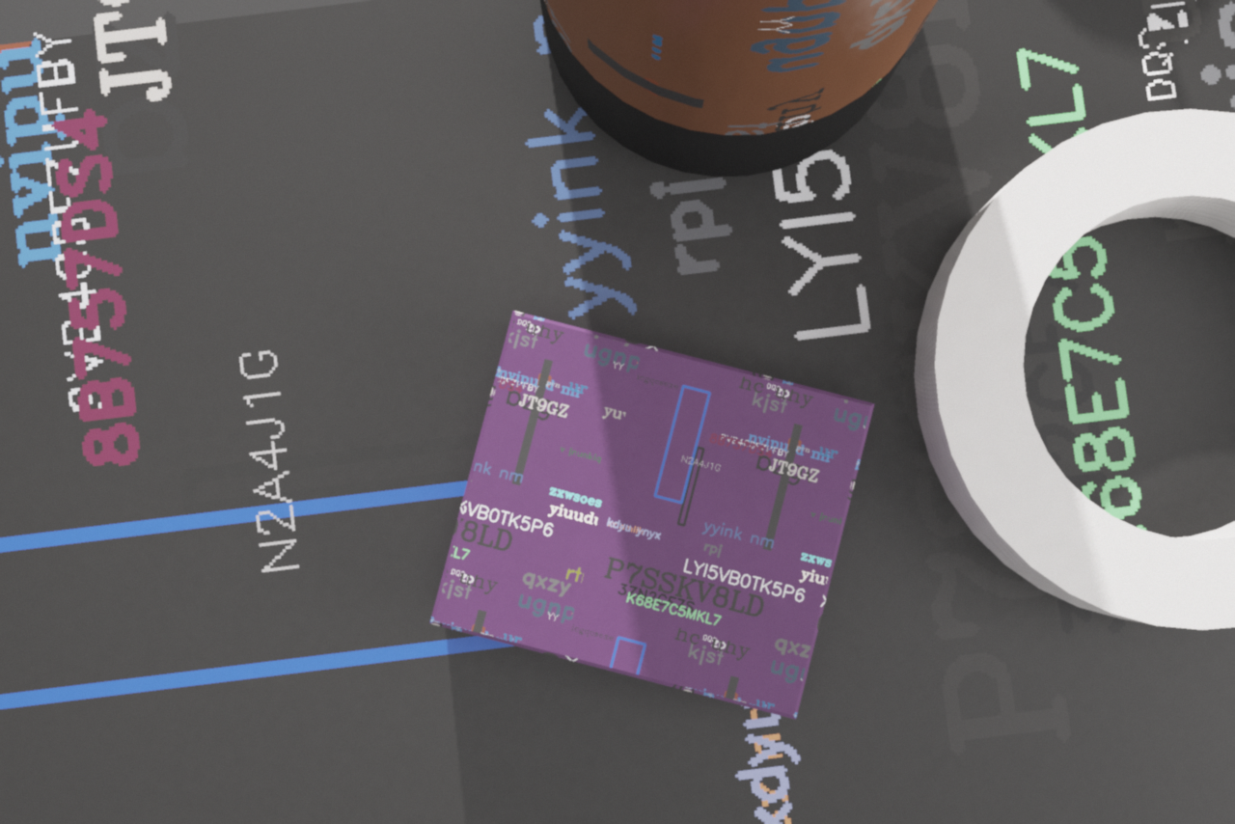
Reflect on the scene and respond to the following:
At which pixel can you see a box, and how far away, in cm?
(653,514), 33.4 cm

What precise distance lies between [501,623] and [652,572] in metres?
0.034

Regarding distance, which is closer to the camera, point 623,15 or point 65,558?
point 623,15

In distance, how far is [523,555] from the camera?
0.333 meters

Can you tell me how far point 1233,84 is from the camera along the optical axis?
369mm

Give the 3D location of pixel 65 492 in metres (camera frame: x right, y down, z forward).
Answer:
(-0.129, 0.019, 0.362)

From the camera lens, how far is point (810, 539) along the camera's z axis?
1.093 feet

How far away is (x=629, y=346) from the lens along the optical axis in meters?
0.336

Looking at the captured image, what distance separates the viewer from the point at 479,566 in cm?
33.3

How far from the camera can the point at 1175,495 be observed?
0.362 m

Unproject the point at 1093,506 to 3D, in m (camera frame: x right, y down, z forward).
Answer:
(0.104, 0.021, 0.338)

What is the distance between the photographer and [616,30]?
11.19 inches

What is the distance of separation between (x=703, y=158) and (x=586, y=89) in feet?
0.101

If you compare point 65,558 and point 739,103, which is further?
point 65,558

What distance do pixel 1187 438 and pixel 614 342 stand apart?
0.138 metres

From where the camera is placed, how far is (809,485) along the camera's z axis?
13.14 inches

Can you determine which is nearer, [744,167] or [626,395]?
[626,395]

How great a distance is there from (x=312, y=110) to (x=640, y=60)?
10.8cm
